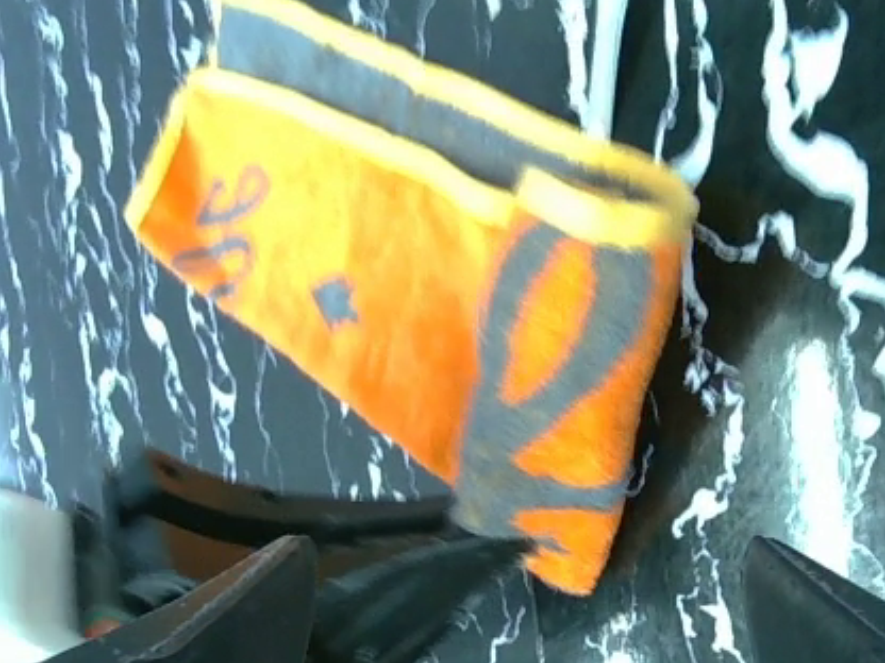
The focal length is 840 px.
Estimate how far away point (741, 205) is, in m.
0.241
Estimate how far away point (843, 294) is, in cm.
22.6
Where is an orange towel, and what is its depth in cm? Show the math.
Position in the image: (458, 260)
Endpoints: (351, 406), (491, 91)
Span in the image = √((491 - 351)² + (406 - 91)²) = 345 px
Actual span ≈ 13.7 cm
Distance = focal length · actual span / span in the image = 840 · 13.7 / 345 = 33.4 cm
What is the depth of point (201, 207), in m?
0.403
